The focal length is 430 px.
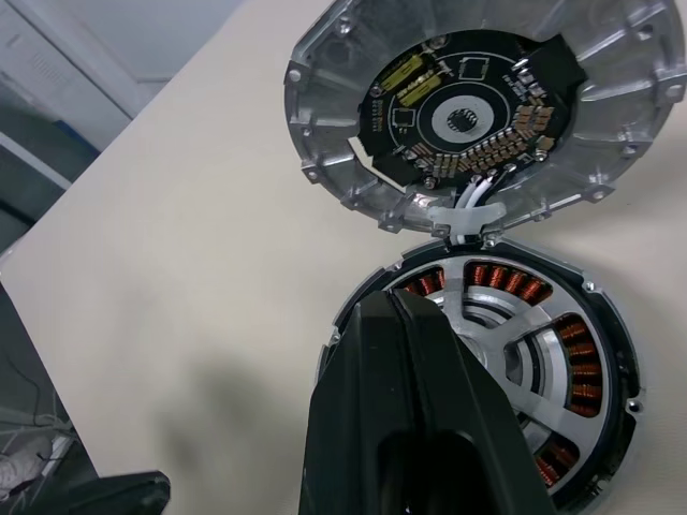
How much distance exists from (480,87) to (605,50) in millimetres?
26

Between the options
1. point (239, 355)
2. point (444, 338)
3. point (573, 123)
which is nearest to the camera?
point (444, 338)

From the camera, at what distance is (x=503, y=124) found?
10.9 cm

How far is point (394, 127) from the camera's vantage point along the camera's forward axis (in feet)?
0.369

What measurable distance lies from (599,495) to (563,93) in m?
0.098

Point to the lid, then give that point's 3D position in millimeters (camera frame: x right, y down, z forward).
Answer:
(472, 107), at (33, -39, 106)

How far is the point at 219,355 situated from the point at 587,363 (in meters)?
0.177

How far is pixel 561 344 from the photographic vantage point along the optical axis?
119 mm

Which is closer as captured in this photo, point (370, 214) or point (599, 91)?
point (599, 91)

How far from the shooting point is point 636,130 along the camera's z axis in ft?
0.329

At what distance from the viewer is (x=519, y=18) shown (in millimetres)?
88

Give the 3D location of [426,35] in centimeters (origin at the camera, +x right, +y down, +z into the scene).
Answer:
(1.8, -4.9, 9.1)

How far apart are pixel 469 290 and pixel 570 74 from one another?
6.6 cm

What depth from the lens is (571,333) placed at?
4.68 inches

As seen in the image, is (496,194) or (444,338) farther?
(496,194)

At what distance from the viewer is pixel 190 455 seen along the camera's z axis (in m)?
0.204

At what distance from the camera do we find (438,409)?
5.9 centimetres

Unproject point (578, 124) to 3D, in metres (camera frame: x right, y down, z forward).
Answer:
(0.057, -0.034, 0.103)
